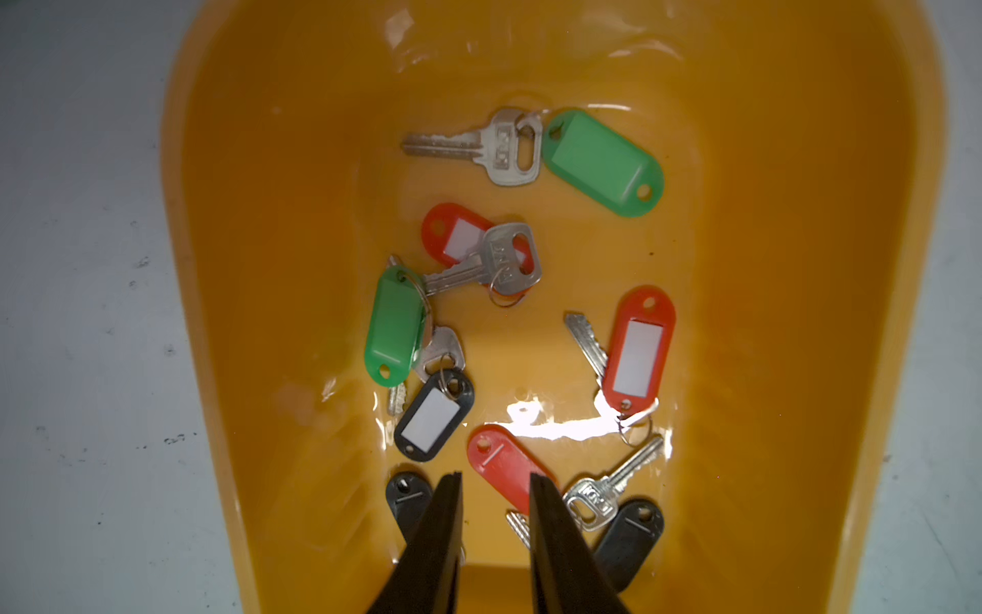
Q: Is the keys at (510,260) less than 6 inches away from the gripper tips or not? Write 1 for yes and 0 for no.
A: 1
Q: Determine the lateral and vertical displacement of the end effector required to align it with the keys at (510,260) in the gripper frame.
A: right: 0.3 inches and up: 1.6 inches
